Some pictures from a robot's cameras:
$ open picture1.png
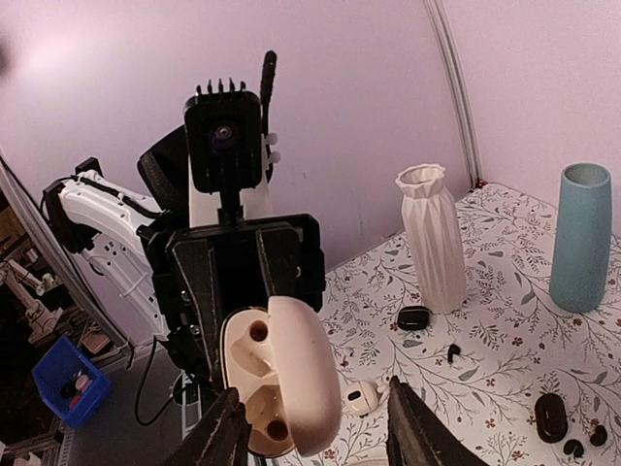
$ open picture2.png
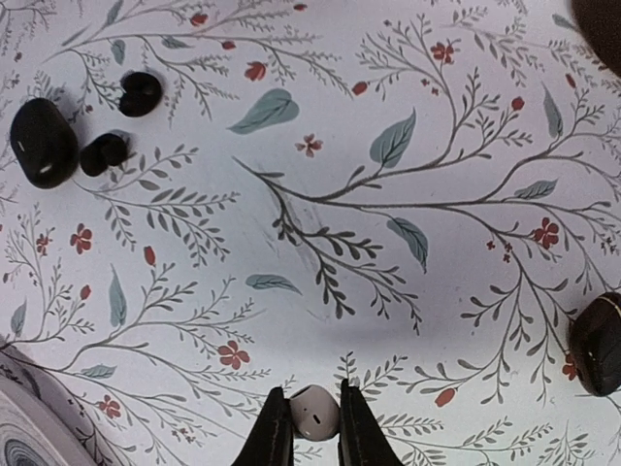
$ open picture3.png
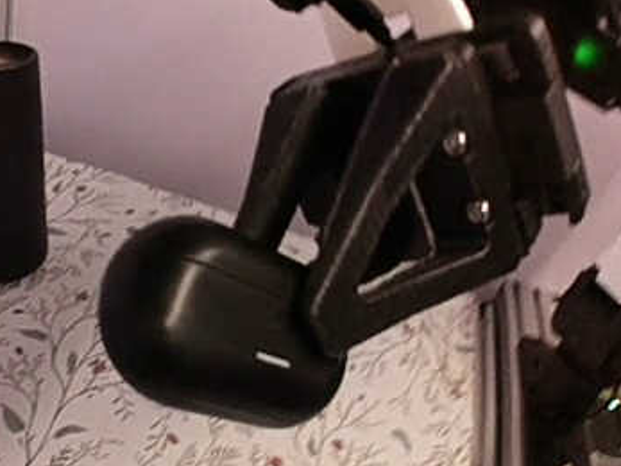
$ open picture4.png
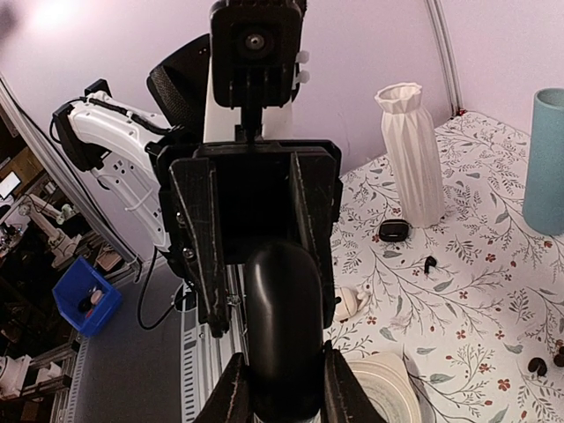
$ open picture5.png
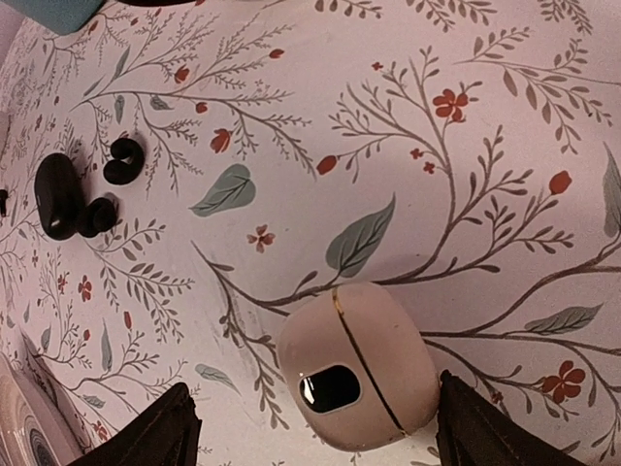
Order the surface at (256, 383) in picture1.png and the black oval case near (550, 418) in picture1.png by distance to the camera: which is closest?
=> the surface at (256, 383) in picture1.png
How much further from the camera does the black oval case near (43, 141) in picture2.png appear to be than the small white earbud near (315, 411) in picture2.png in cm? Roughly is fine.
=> 6 centimetres
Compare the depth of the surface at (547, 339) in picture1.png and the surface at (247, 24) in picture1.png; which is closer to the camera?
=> the surface at (547, 339) in picture1.png
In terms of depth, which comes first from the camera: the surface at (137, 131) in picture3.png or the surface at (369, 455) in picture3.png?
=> the surface at (369, 455) in picture3.png
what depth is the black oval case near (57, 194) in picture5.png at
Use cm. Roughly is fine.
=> 16 centimetres
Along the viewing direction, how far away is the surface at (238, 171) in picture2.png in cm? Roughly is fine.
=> 15 centimetres
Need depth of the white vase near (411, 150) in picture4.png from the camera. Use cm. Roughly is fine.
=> 40 centimetres
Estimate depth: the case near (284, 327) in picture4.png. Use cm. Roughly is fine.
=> 8 centimetres
